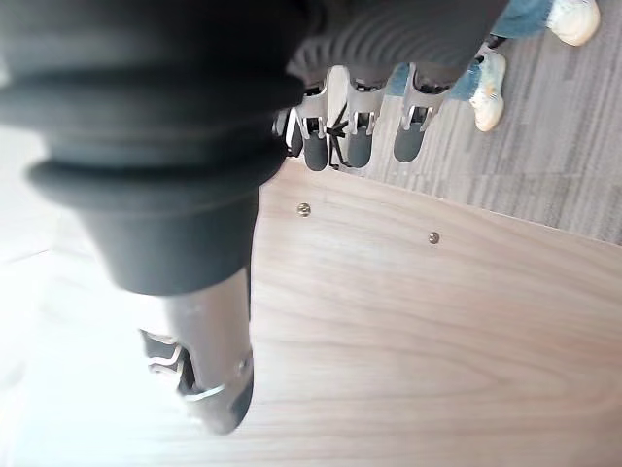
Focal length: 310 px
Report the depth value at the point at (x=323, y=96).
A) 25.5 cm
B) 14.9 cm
B
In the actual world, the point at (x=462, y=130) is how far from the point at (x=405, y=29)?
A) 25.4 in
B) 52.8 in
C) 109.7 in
B
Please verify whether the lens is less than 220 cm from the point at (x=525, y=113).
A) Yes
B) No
A
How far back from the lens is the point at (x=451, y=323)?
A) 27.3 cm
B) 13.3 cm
A
